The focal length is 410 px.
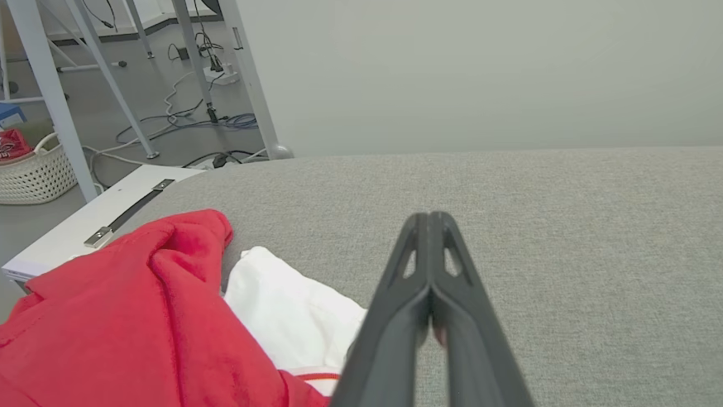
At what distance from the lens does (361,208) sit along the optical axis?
1.244 ft

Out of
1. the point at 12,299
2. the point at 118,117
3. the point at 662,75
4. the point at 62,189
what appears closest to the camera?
the point at 662,75

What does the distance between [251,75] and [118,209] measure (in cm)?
37.0

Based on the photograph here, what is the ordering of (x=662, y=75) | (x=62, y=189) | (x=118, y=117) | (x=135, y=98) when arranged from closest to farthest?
(x=662, y=75) → (x=62, y=189) → (x=118, y=117) → (x=135, y=98)

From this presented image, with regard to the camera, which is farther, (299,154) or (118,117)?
(118,117)

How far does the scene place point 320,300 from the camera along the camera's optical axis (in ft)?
0.94

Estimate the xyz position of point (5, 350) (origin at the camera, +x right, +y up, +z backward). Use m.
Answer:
(-0.206, -0.085, -0.252)

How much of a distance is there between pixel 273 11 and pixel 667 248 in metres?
0.60

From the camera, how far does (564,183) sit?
1.189 feet

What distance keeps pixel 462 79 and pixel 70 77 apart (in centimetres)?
239.0

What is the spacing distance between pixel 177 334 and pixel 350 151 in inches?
21.50

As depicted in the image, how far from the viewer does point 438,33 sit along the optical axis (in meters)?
0.58

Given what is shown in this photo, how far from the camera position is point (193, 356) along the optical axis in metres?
0.23

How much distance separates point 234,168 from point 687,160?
1.677 ft

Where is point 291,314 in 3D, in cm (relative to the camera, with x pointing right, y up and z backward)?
(-4.6, -7.4, -27.9)

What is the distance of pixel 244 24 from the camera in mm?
647

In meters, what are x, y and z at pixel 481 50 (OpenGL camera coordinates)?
(0.179, 0.229, -0.584)

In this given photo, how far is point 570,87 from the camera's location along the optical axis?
58.5 cm

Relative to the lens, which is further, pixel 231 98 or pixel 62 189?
pixel 231 98

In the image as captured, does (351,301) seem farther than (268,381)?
Yes

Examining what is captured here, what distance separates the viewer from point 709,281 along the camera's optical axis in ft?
0.81

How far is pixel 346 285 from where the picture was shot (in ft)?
1.00

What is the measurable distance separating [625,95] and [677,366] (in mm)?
502
